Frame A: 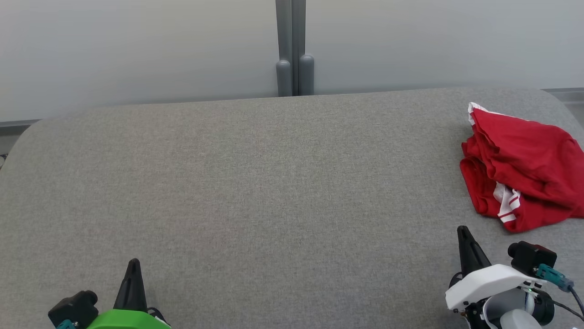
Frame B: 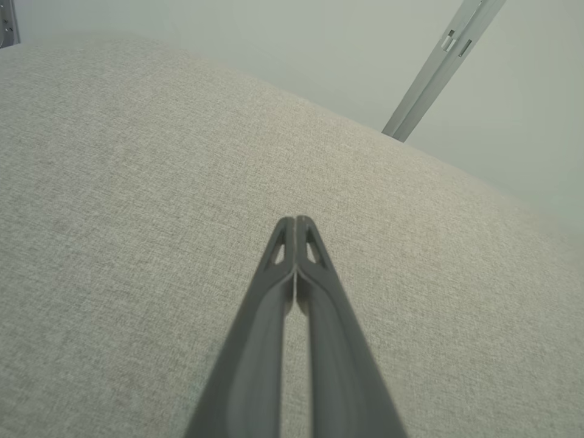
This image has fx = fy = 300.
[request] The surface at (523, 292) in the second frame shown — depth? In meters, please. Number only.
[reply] 0.261
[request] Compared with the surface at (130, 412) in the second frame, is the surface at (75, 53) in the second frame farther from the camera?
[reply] Yes
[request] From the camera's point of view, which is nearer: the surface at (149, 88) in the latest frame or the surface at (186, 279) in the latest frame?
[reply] surface at (186, 279) in the latest frame
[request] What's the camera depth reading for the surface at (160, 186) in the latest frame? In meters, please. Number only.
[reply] 0.199
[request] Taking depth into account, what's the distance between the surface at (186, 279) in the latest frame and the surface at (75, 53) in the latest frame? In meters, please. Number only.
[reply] 0.290
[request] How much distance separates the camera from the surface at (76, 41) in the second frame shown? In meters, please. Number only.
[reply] 0.314
